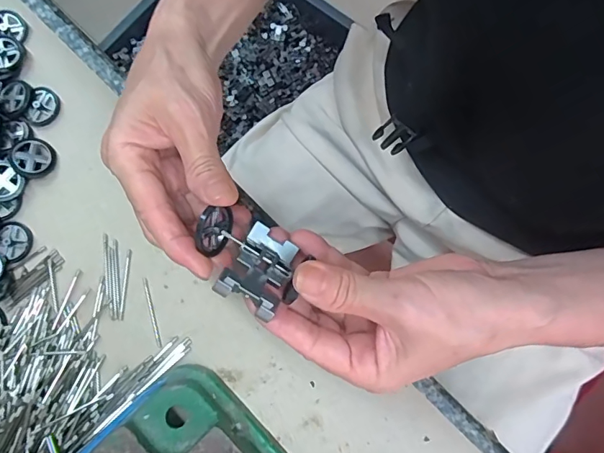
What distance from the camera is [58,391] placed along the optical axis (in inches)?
10.62

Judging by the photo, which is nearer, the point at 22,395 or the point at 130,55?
the point at 22,395

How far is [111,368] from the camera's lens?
0.918 feet

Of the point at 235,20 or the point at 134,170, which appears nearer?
the point at 134,170

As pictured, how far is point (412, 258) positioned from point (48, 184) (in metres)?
0.346

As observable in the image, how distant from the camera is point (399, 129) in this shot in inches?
14.97

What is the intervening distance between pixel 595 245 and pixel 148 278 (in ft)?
0.923

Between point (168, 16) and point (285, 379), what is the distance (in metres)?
0.219

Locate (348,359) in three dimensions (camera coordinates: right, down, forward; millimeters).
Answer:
(23, 66, 230)

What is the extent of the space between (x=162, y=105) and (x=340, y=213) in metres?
0.295

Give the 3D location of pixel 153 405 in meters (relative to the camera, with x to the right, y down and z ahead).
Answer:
(-0.083, 0.099, 0.254)

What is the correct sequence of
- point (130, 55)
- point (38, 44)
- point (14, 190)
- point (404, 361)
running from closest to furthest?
point (404, 361), point (14, 190), point (38, 44), point (130, 55)

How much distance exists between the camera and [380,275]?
0.270 m

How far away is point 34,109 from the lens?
31.4 cm

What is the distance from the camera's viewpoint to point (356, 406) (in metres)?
0.274

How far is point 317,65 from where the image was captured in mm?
875

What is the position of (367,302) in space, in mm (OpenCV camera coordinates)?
(30, 35, 214)

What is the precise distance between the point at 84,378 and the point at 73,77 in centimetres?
20.7

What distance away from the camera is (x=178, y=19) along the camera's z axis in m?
0.252

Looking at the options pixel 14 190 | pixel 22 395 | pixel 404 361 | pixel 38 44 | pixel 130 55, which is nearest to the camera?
pixel 404 361

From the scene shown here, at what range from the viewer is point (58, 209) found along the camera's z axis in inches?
11.97

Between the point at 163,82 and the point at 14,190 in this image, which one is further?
the point at 14,190

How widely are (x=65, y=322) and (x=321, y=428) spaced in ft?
0.558
